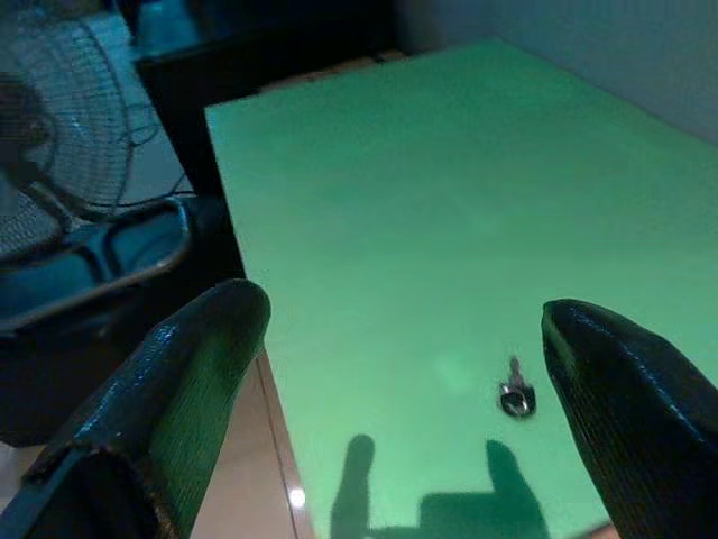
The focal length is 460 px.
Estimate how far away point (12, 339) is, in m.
0.709
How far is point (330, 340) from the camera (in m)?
0.322
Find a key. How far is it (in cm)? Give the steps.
Position in the image: (516, 395)
Endpoints: (499, 387), (532, 387)
Size in pixels = 532 - 499 = 33 px
Actual size ~ 1.9 cm
Depth = focal length * actual size / size in pixels = 460 * 1.9 / 33 = 26.5 cm
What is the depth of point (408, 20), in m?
0.905
